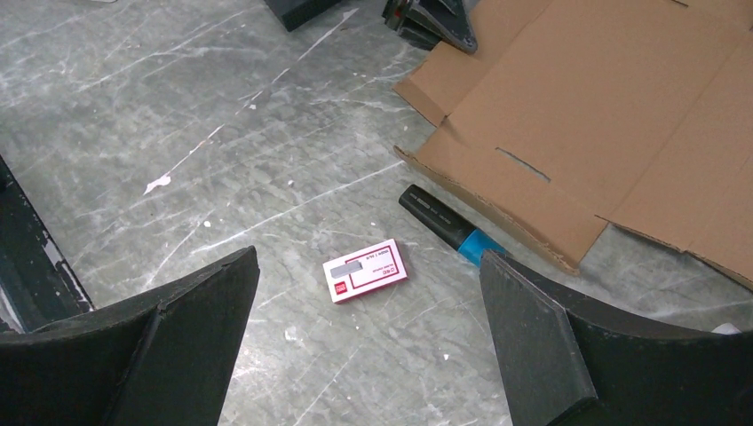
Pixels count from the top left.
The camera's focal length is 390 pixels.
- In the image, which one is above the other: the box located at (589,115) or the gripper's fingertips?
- the box located at (589,115)
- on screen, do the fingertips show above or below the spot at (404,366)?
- above
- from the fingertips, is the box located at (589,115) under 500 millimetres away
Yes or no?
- yes
